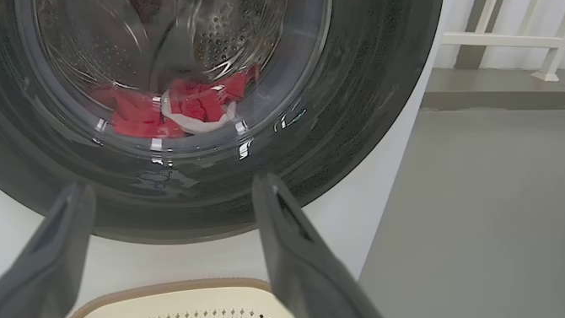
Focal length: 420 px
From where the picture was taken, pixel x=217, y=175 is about 16.8 inches away.
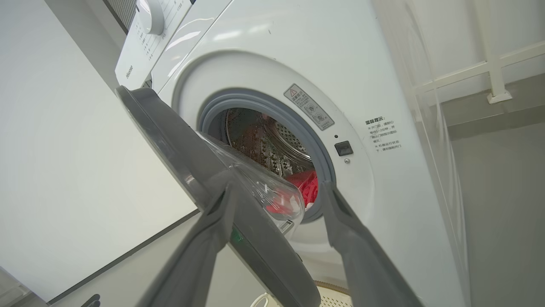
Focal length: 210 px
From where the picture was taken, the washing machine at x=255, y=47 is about 9.7 inches away.
